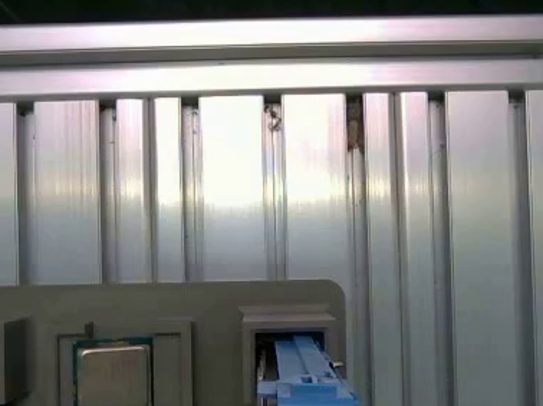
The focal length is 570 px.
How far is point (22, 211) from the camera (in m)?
0.277
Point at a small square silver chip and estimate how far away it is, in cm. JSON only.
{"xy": [115, 373], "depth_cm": 25.6}
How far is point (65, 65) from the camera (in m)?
0.279
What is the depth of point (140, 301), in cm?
26.5
